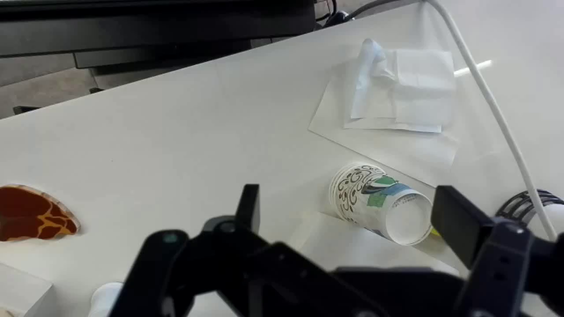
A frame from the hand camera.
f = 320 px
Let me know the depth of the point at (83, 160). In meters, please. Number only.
0.392
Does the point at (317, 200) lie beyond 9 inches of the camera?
yes
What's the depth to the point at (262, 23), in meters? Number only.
0.516
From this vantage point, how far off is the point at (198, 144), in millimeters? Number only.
418
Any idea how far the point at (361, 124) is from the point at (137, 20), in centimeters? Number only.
36.3
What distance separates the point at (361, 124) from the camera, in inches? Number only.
18.0
